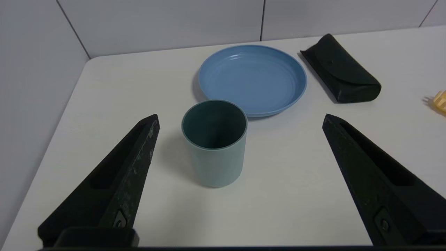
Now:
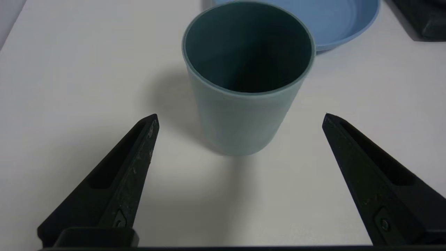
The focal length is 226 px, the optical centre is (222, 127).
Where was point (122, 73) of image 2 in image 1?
hidden
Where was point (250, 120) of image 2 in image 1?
[219, 162]
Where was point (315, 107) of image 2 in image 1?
[269, 152]
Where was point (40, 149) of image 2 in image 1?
hidden
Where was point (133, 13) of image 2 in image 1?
[146, 94]
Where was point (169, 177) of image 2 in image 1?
[174, 204]
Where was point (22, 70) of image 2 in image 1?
[71, 138]
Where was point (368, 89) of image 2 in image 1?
[304, 138]
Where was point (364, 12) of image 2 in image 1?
[298, 88]
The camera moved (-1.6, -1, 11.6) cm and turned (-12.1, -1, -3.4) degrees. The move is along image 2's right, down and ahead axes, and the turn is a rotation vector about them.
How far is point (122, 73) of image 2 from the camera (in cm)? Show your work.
In image 1: hidden, so can't triangulate
Estimated depth ~ 24.9 cm
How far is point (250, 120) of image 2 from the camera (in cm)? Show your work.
In image 1: (219, 162)
Lens distortion: small
Without the rotation = (219, 162) rotated by (12.1, 1, 3.4) degrees = (222, 114)
Parallax in x = 222 - 250 = -28 px
Pixels from centre = 222 - 222 = 0 px
Depth = (focal length * move right - pixels from centre * move ahead) / parallax = (226 * (-1.6) - 0 * 11.6) / (-28) = (-361.6 - 0) / (-28) = -361.6 / (-28) = 12.9 cm
